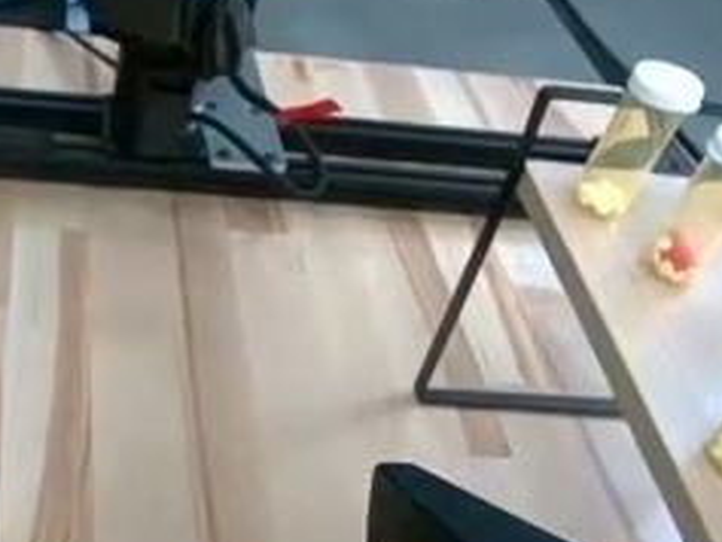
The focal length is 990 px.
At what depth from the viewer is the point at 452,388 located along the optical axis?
0.565 metres

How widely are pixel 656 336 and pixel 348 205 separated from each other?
0.974ft

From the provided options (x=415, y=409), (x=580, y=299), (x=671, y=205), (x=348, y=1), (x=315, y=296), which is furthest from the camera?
(x=348, y=1)

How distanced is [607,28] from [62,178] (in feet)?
8.942

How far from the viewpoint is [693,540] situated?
0.341 metres

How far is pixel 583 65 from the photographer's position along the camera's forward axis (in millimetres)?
2918

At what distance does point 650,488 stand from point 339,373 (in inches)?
6.60

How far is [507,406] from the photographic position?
57.0cm

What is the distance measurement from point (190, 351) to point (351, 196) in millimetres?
185

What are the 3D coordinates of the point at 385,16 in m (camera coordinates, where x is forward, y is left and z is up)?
(2.847, -0.048, 0.685)

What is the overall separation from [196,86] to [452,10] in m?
2.468

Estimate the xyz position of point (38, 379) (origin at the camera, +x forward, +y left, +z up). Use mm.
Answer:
(484, 162, -54)

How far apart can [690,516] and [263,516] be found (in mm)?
193

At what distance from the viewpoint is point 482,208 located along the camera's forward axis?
0.696 meters

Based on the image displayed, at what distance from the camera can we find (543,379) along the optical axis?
594mm

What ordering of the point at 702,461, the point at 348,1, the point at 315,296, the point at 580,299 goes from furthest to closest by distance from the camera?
the point at 348,1
the point at 315,296
the point at 580,299
the point at 702,461

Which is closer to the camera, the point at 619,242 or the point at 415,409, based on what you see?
the point at 619,242

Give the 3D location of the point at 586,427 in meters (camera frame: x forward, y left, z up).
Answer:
(0.576, -0.117, -0.086)

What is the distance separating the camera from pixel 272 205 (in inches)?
25.62

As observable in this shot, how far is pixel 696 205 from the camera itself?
0.419 meters

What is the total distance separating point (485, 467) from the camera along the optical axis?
0.532 metres

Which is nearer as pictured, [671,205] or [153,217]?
[671,205]

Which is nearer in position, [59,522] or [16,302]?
[59,522]
